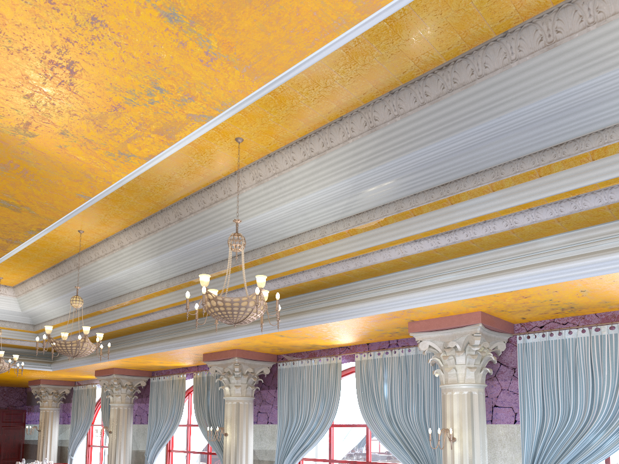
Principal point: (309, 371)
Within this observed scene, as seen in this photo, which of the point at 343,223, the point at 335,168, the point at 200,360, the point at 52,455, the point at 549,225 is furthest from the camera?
the point at 52,455

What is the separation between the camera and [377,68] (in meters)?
4.56

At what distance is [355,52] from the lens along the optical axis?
14.3 feet

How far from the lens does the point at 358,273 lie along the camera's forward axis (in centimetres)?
677

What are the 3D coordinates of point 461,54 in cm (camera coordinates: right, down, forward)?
(128, -267, 437)

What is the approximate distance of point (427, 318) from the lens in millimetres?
6909

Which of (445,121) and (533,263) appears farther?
(533,263)

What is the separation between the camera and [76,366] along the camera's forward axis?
1274 cm

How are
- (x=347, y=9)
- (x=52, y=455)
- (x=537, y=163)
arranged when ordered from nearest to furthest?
(x=347, y=9) → (x=537, y=163) → (x=52, y=455)

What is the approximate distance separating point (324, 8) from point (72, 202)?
2.26 m

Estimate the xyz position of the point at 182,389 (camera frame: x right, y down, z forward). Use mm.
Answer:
(-3071, 441, 12496)

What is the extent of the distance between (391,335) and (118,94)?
6312mm

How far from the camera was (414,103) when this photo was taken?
479 centimetres

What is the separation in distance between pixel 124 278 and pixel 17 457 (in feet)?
44.3

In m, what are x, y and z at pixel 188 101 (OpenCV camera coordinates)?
(-0.54, -1.21, 2.32)

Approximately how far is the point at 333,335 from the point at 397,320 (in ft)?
4.70

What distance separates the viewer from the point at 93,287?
9988mm

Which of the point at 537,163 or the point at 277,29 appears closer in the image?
the point at 277,29

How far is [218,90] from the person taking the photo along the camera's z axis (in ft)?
7.39

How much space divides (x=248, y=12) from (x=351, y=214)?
14.2ft

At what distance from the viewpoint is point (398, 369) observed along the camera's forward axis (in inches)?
328

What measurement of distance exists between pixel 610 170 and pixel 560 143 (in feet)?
1.59

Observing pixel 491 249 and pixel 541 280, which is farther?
pixel 491 249
